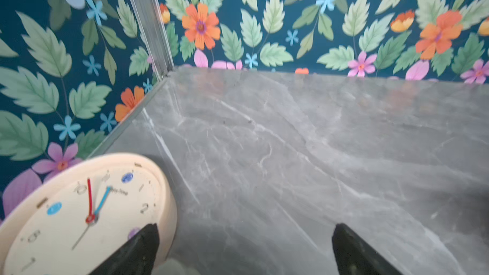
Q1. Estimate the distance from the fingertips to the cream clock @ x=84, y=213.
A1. The cream clock @ x=84, y=213 is 16.6 cm away.

